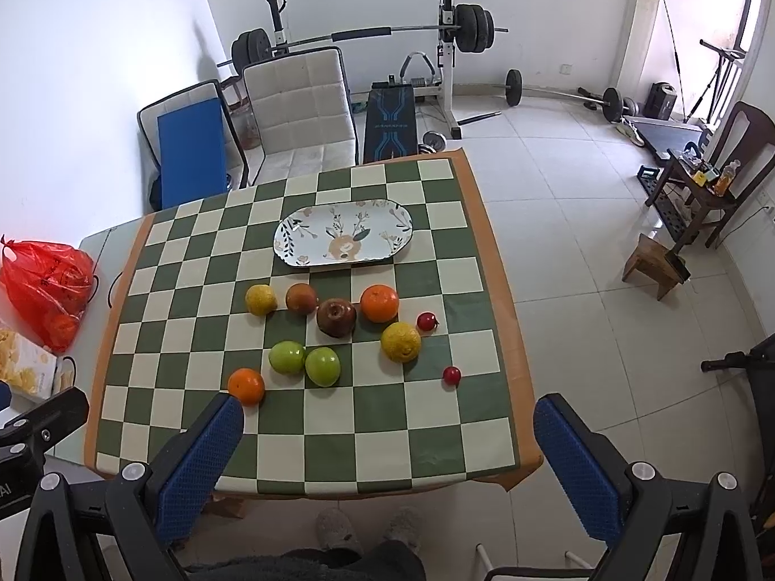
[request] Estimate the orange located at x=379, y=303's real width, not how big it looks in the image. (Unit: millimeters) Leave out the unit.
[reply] 61
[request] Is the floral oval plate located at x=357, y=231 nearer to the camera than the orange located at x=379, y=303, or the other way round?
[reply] orange
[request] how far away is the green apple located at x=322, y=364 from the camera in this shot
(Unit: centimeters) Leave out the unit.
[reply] 49.7
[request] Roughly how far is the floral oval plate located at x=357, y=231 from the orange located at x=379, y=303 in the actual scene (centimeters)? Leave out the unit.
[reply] 18.7
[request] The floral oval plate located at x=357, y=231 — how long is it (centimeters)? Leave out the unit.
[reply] 26.8
